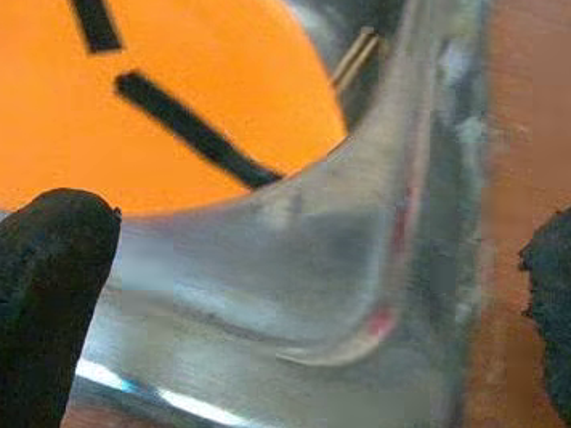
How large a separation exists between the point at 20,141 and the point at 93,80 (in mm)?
50

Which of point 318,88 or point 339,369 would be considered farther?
point 318,88

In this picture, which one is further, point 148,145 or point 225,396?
point 148,145

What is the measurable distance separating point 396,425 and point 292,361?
0.02 m

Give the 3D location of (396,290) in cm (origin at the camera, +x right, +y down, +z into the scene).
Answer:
(2.6, 1.8, 15.2)

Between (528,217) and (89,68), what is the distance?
0.22m

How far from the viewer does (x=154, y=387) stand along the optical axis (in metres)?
0.13

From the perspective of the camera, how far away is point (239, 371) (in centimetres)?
13.4

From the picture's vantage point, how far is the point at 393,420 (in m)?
0.13

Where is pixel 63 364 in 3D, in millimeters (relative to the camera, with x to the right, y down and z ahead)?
(-29, 19, 84)

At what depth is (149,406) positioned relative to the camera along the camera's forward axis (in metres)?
0.13

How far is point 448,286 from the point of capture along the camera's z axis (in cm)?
15.7

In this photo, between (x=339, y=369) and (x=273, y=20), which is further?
(x=273, y=20)

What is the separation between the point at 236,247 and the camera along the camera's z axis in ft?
0.51

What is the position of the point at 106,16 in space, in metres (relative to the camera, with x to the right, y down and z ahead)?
(-0.092, -0.102, 0.323)

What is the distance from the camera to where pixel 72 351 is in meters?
0.09

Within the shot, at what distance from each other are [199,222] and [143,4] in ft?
0.70

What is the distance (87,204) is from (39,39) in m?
0.24

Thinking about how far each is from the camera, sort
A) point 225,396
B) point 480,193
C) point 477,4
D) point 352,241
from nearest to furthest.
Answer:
point 225,396 < point 352,241 < point 480,193 < point 477,4

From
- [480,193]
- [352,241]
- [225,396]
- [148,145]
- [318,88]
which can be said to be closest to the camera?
[225,396]

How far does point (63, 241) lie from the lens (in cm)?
8.6

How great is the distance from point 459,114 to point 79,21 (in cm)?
20.5

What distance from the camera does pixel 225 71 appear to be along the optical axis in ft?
1.09
